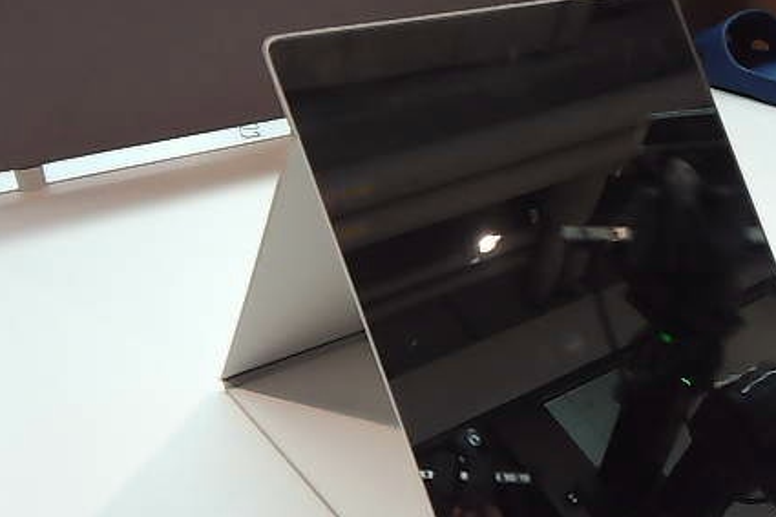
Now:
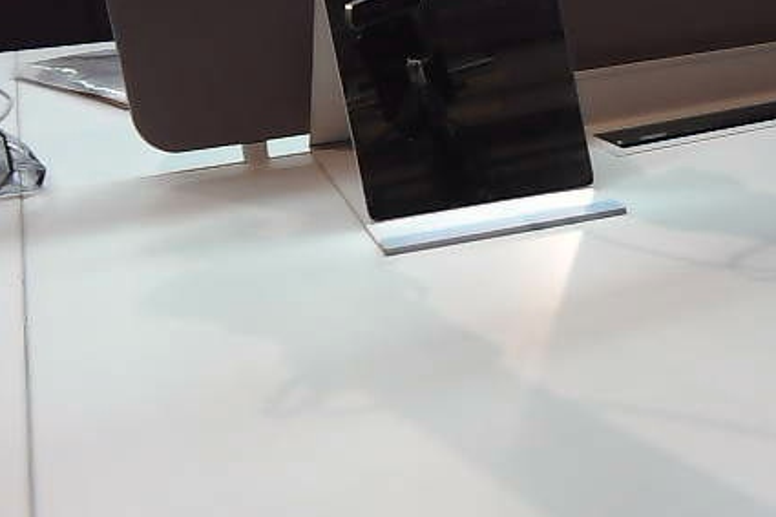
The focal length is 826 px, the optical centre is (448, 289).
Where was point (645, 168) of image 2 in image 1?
hidden
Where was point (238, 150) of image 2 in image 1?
[10, 177]
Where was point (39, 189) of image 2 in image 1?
out of view
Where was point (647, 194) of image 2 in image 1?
hidden
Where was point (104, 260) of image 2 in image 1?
out of view
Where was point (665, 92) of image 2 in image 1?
hidden
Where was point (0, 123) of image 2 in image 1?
out of view
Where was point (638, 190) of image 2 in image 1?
hidden
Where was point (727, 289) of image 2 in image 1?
hidden
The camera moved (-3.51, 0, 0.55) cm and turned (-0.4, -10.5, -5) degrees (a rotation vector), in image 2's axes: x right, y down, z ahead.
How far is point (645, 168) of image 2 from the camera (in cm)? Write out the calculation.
Same point in image 1: hidden, so can't triangulate
Depth ≈ 69.7 cm
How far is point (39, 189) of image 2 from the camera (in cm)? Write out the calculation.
Same point in image 1: out of view, so can't triangulate
Depth ≈ 68.1 cm
